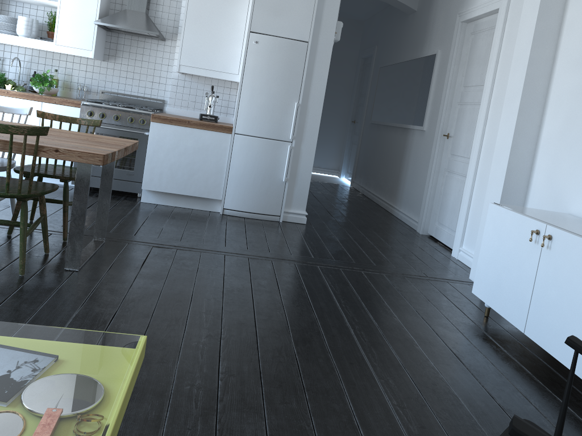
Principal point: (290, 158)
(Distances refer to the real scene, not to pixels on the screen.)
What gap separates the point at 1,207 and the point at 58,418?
5.80 metres

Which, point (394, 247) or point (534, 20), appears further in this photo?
point (394, 247)

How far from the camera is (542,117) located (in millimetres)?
3756

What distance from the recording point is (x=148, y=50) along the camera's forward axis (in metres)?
5.53

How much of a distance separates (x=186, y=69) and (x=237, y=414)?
3.87 meters

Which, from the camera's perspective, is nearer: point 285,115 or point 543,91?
point 543,91

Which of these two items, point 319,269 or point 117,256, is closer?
point 117,256

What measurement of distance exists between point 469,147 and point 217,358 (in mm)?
3581

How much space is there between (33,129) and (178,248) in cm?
141

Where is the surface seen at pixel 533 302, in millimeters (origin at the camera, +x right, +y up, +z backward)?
(1298, -770, -2674)

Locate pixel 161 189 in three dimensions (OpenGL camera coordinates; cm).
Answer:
(-127, -30, -488)

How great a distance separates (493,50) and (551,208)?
1721mm

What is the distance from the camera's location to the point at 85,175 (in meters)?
2.85

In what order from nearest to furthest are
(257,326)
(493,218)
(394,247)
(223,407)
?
(223,407) < (257,326) < (493,218) < (394,247)

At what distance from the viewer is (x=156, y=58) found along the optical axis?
5.55 metres

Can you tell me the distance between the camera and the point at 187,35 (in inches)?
199

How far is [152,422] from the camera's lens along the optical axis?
1681 millimetres

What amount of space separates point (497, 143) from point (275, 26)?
230 cm

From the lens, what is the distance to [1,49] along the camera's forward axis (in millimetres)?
5355

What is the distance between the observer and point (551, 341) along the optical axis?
2501 mm

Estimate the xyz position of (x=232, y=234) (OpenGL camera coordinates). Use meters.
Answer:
(-0.50, -0.65, -4.28)

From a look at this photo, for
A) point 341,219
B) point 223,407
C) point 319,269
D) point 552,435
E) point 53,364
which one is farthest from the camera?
point 53,364

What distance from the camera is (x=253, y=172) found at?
4.94m
